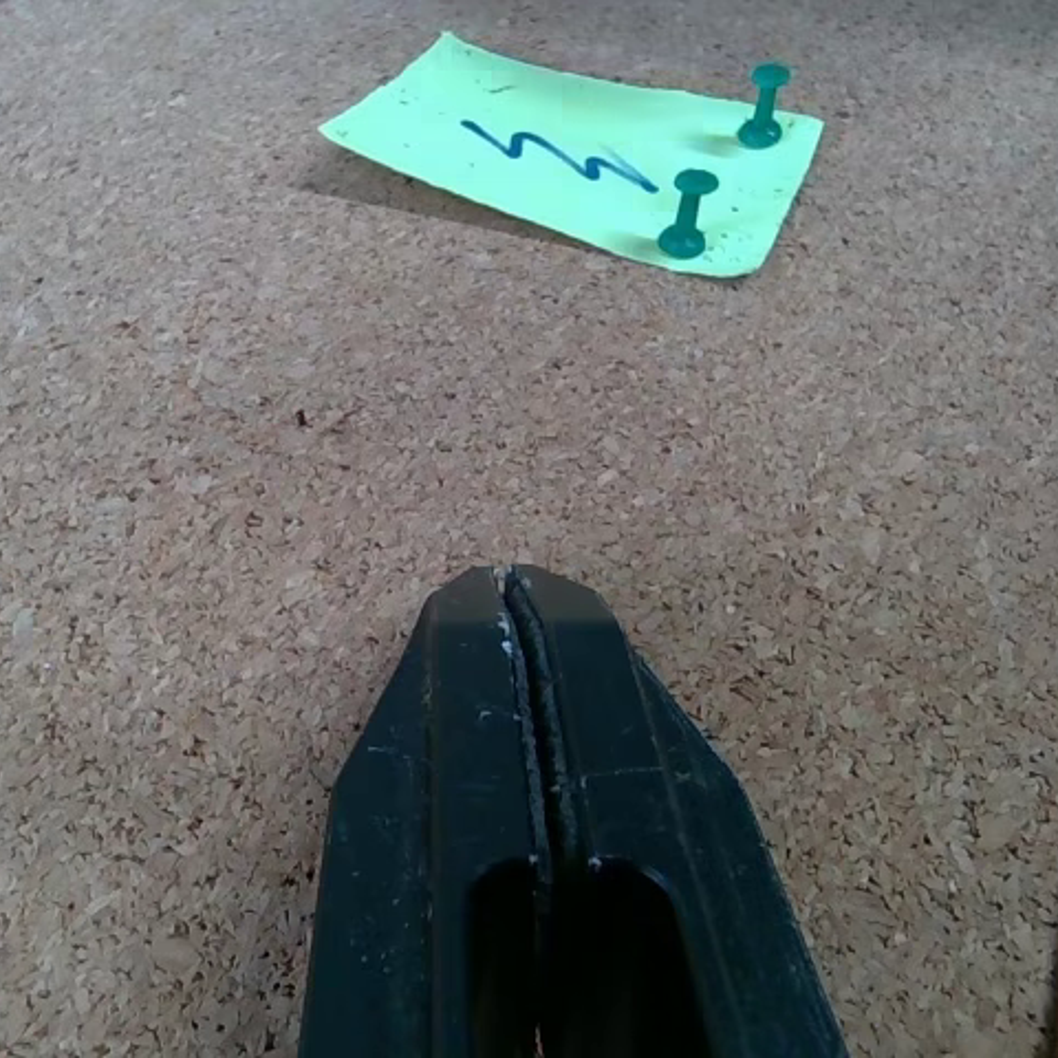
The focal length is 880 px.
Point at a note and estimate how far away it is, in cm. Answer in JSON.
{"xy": [580, 155], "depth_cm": 16.4}
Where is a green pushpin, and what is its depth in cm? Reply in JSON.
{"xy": [682, 241], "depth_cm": 14.7}
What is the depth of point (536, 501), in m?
0.117
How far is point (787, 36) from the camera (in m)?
0.188
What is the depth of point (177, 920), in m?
0.088
